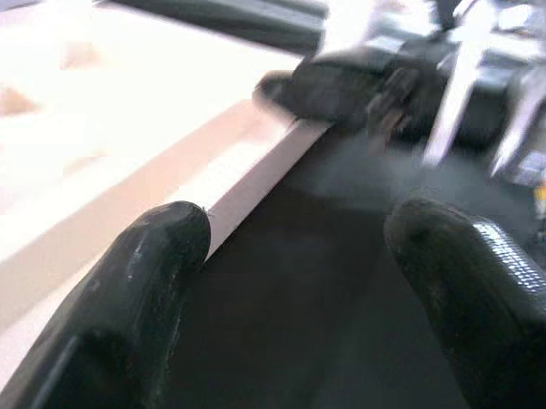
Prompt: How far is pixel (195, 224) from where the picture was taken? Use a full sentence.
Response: The camera sees pixel (195, 224) at a depth of 91 mm.

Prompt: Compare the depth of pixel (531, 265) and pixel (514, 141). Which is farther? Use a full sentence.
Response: Between pixel (531, 265) and pixel (514, 141), the more distant from the lens is pixel (514, 141).

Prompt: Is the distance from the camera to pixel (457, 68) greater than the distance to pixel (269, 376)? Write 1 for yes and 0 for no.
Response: 1

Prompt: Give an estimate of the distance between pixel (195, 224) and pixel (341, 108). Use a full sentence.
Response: Measured point to point, pixel (195, 224) and pixel (341, 108) are 146 mm apart.

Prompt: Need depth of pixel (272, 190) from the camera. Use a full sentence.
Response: The distance from the camera to pixel (272, 190) comes out to 233 mm.

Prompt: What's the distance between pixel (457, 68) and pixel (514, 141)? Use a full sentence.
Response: Pixel (514, 141) lies at a distance from pixel (457, 68) of about 45 mm.

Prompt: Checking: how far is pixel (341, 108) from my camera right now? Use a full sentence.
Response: The distance from the camera to pixel (341, 108) comes out to 210 mm.

